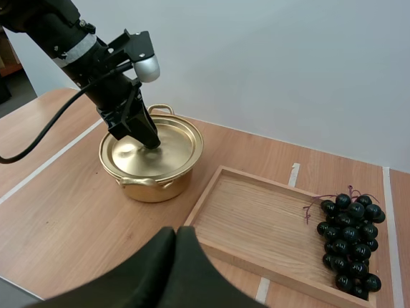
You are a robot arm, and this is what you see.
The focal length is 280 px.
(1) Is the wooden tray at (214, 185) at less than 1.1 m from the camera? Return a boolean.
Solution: True
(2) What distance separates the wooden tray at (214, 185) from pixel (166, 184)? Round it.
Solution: About 0.09 m
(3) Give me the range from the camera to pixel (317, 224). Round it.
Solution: About 0.42 m
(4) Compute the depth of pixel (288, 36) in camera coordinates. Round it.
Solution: About 0.47 m
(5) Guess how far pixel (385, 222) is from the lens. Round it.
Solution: About 0.44 m
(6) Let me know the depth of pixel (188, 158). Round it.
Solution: About 0.45 m
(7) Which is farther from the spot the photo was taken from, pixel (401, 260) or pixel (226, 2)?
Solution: Pixel (226, 2)
